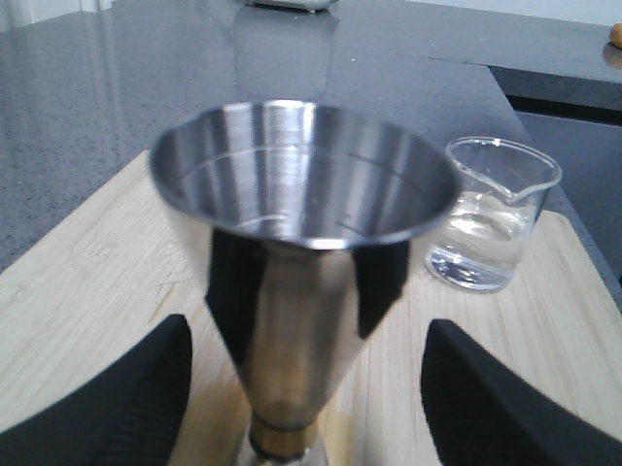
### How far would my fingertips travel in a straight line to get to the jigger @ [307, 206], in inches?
1.6in

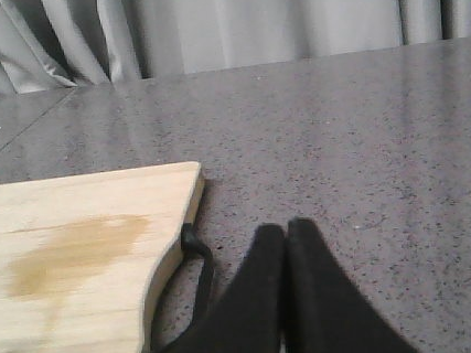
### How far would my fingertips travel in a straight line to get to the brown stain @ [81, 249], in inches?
8.9in

